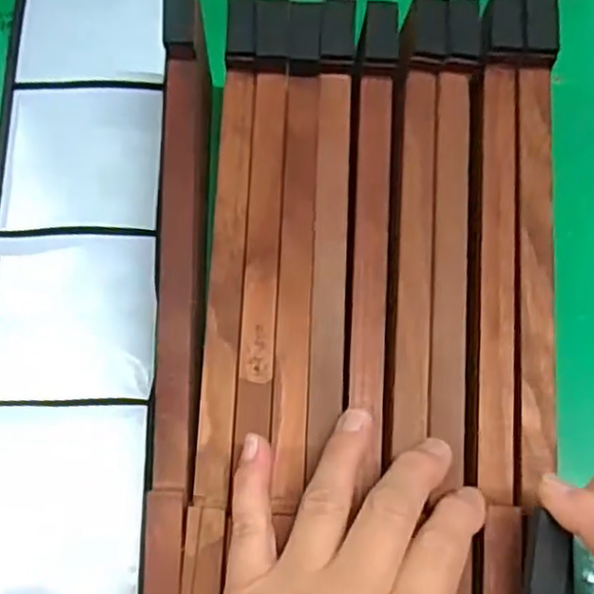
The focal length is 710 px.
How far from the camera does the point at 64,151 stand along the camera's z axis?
1.350 ft

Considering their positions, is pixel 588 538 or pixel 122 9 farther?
pixel 122 9

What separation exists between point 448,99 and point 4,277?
0.813ft

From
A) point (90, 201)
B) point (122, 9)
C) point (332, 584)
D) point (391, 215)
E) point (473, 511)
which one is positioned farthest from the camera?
point (122, 9)

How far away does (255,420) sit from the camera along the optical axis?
30.5 centimetres

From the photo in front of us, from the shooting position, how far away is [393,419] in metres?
0.308

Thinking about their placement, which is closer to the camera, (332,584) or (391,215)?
(332,584)

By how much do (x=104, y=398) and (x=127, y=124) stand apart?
0.550ft

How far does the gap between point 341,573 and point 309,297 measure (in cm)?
12.6

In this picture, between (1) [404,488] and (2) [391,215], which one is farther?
(2) [391,215]

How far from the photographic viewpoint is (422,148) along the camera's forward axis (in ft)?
1.147

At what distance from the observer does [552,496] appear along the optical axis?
26.3cm

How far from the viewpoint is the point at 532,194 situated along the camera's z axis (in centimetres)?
34.3

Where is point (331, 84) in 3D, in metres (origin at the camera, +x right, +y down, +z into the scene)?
(0.016, -0.103, 0.358)

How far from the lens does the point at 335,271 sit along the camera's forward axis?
330mm

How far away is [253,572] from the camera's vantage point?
0.258 m

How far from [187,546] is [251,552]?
32 mm

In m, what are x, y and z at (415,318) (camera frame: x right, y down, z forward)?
(0.053, 0.011, 0.323)

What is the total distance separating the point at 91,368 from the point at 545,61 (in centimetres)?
26.9

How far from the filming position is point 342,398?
1.021 feet

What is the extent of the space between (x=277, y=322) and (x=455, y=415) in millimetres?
89

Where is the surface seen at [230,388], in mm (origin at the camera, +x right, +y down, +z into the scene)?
(-30, 41, 309)

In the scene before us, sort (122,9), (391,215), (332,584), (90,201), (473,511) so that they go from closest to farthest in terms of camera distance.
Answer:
(332,584)
(473,511)
(391,215)
(90,201)
(122,9)
